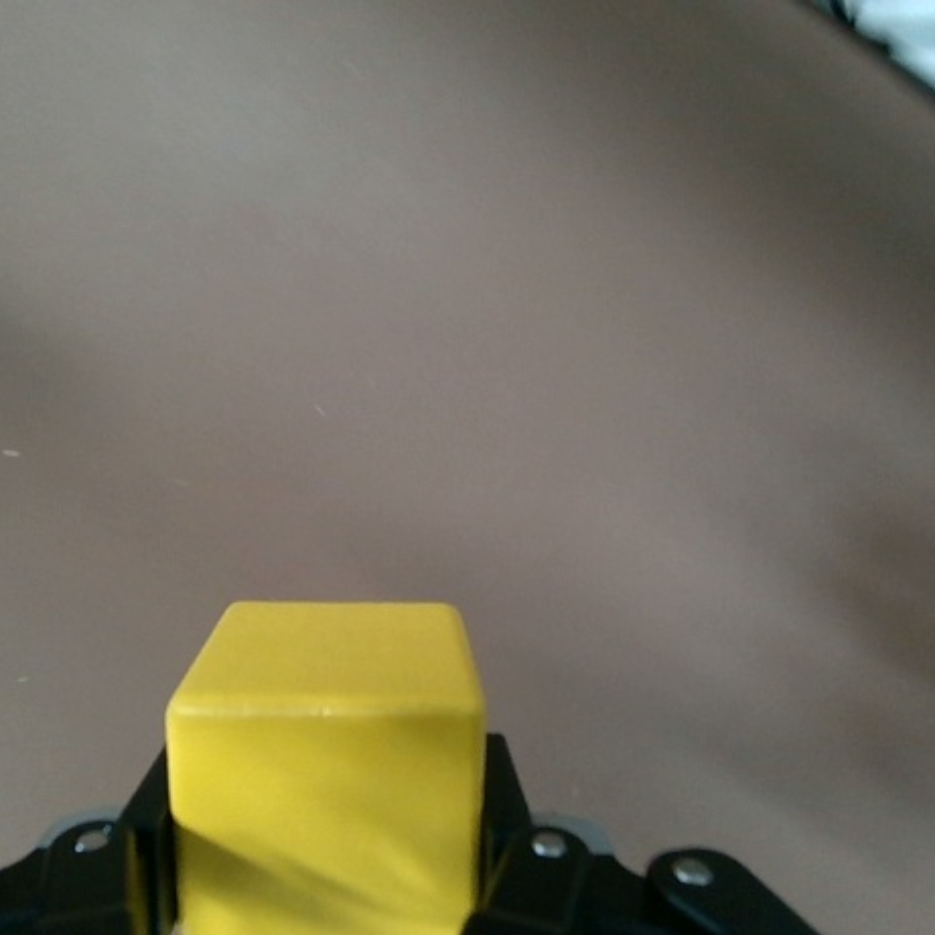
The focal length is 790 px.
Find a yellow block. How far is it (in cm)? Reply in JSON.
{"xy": [325, 725], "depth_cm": 12.8}
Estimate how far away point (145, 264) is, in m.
0.465
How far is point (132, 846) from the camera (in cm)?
11.8
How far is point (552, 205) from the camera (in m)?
0.453
